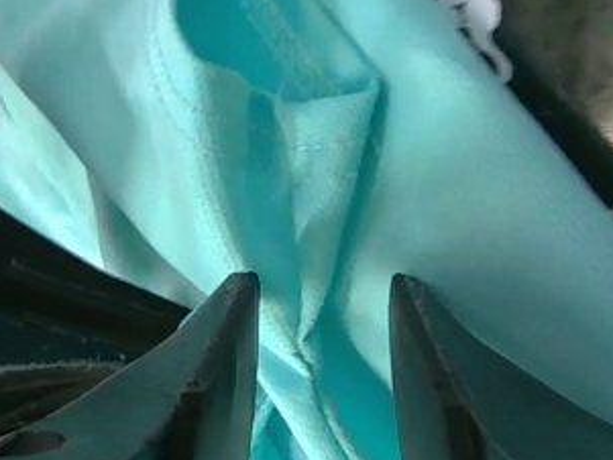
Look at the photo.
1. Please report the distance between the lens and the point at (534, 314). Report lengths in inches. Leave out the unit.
4.9
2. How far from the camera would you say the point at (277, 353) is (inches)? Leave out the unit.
6.5
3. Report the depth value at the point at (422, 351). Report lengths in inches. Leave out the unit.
4.2
